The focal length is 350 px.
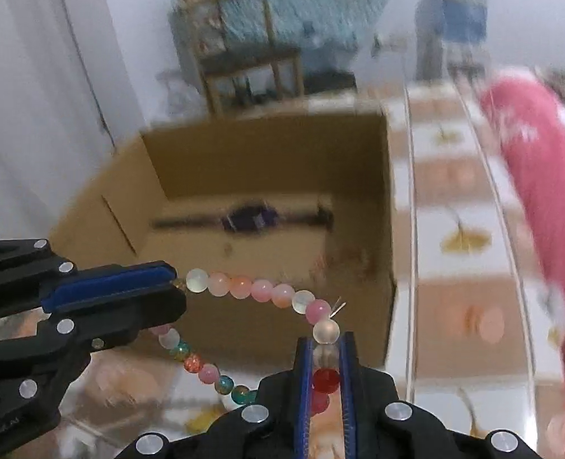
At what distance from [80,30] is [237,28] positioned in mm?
878

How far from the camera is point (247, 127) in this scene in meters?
0.370

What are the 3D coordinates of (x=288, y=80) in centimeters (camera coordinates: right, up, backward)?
(1.3, 78.5, -169.2)

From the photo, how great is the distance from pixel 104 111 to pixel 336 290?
1796 millimetres

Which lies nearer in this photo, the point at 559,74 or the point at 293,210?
the point at 293,210

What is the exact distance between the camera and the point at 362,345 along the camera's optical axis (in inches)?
8.47

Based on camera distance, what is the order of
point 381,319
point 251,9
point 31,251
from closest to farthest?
point 31,251, point 381,319, point 251,9

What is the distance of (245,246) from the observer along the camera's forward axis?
0.369 metres

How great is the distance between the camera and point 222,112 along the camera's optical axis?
1.302 m

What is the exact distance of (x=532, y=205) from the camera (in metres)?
0.338

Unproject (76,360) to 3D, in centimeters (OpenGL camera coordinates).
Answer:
(-7.3, -4.2, -9.7)

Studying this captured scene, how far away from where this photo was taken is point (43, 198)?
4.103 ft

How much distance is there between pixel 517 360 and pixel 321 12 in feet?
6.191

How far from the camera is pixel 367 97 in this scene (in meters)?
0.606

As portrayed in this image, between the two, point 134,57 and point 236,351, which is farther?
point 134,57

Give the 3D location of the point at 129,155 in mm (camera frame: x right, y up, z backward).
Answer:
(-186, 91, -383)

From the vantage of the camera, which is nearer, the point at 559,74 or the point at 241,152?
the point at 241,152

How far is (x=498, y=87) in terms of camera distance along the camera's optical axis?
0.528 m

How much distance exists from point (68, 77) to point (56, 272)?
5.608 ft

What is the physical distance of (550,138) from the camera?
0.372 m

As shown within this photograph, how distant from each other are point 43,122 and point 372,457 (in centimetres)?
167.8

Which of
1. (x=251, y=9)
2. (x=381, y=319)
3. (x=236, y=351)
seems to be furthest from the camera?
(x=251, y=9)

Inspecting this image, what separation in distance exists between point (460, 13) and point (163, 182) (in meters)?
1.584
